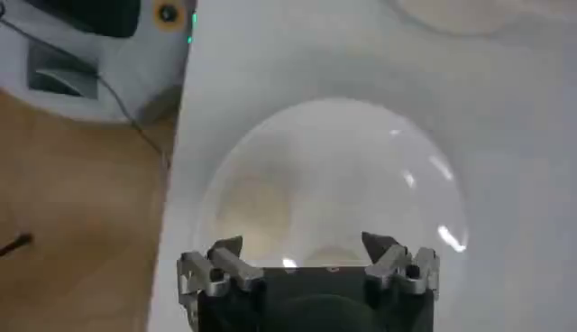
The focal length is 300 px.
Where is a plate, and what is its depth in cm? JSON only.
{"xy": [334, 181], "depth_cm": 34.1}
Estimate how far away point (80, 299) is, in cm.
99.3
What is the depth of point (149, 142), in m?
1.020
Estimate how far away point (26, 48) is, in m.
0.747
